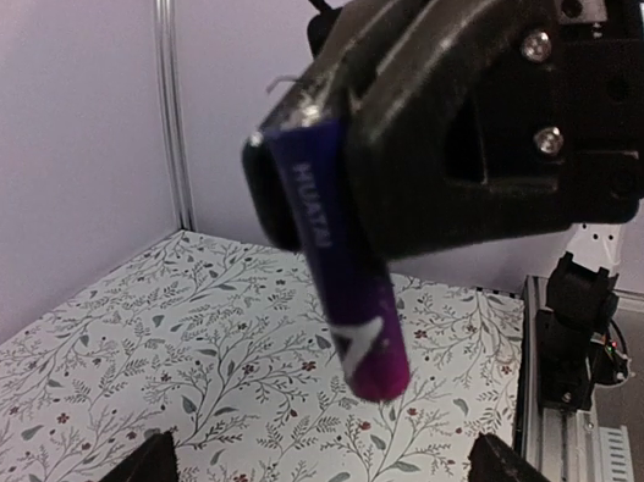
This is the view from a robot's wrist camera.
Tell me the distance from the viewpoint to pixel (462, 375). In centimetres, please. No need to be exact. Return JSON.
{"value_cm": 48}
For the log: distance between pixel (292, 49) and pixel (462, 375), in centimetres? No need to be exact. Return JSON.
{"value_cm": 59}
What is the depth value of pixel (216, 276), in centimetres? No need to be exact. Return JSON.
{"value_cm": 70}
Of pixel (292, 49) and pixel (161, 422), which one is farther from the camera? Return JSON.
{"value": "pixel (292, 49)"}
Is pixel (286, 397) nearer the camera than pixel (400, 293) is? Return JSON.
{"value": true}
